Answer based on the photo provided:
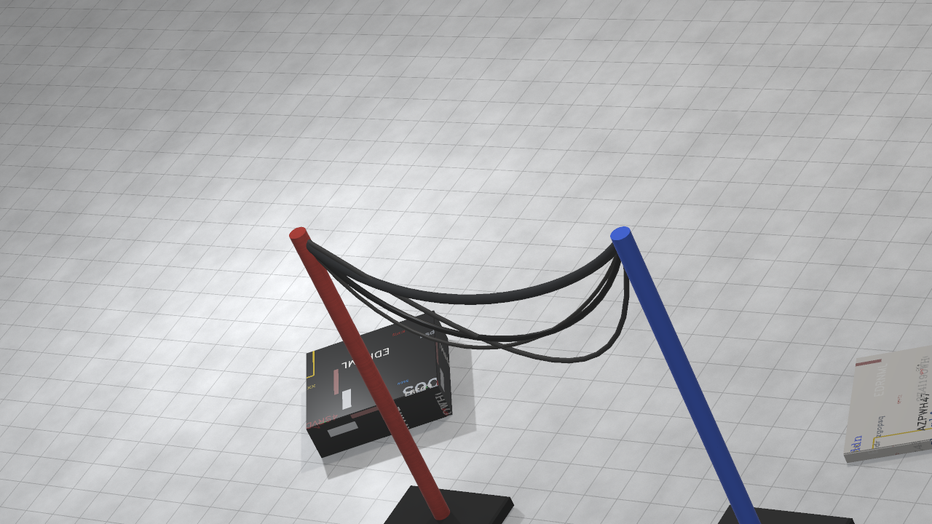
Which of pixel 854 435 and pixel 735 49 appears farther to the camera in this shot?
pixel 735 49

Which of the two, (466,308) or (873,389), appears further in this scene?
(466,308)

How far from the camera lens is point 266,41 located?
4.163 metres

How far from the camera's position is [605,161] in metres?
3.697

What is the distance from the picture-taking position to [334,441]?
3465 millimetres

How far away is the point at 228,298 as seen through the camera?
3.765 metres

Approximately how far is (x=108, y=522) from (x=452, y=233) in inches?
19.07

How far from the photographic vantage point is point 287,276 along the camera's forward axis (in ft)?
12.316

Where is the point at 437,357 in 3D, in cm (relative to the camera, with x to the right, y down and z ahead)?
(-2.8, 9.5, 347.0)

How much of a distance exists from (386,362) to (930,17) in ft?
2.282

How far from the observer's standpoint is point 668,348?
2951 mm

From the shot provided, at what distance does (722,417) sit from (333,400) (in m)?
0.416

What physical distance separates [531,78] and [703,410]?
3.129ft

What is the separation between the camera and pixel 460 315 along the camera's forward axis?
3.578m

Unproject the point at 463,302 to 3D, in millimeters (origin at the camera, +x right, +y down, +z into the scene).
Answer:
(-2, 35, 3057)

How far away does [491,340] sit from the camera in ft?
10.100

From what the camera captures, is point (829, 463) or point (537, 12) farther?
point (537, 12)
